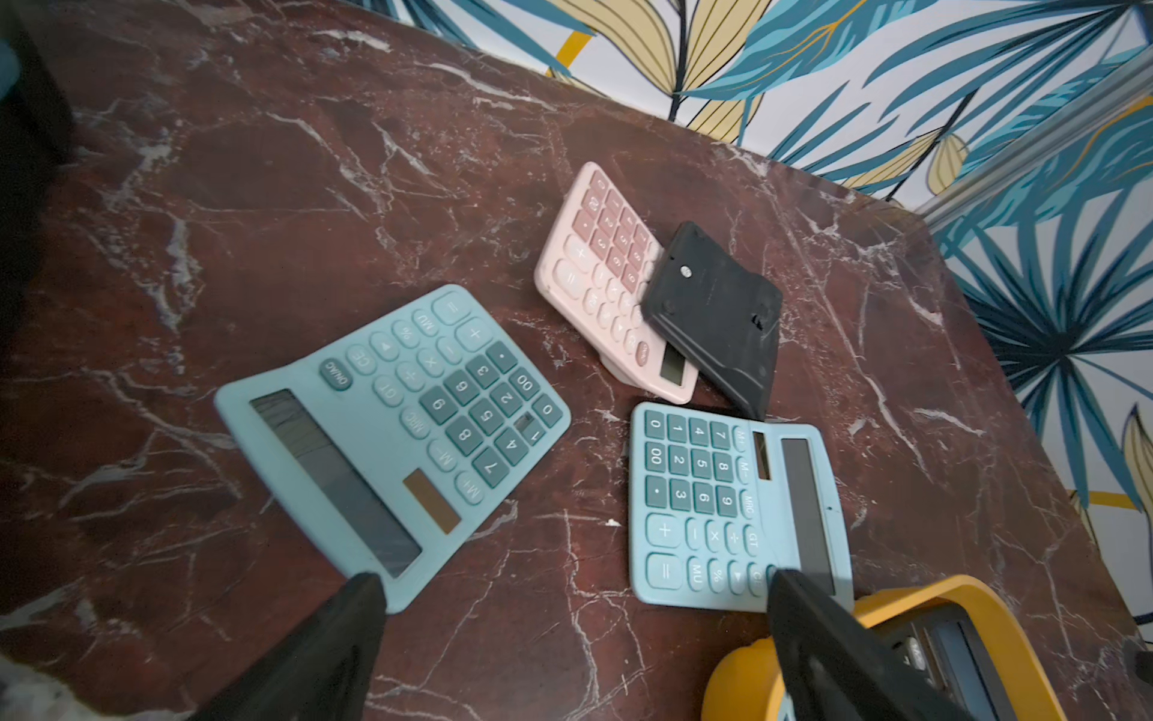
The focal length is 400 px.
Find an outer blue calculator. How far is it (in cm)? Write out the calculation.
Pixel: (390, 434)
Opposite edges: (292, 516), (503, 331)
Size in the image = sqrt((503 - 292)^2 + (516 - 331)^2) = 281 px
Actual size: about 14.6 cm
Distance = focal length * actual size / size in the image = 400 * 14.6 / 281 = 20.8 cm
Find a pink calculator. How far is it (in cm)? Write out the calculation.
Pixel: (602, 253)
Opposite edges: (558, 215), (694, 386)
Size in the image = sqrt((694 - 558)^2 + (386 - 215)^2) = 218 px
Actual size: about 15.1 cm
Distance = focal length * actual size / size in the image = 400 * 15.1 / 218 = 27.7 cm
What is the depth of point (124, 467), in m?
0.18
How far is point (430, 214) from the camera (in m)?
0.30
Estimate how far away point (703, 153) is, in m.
0.48
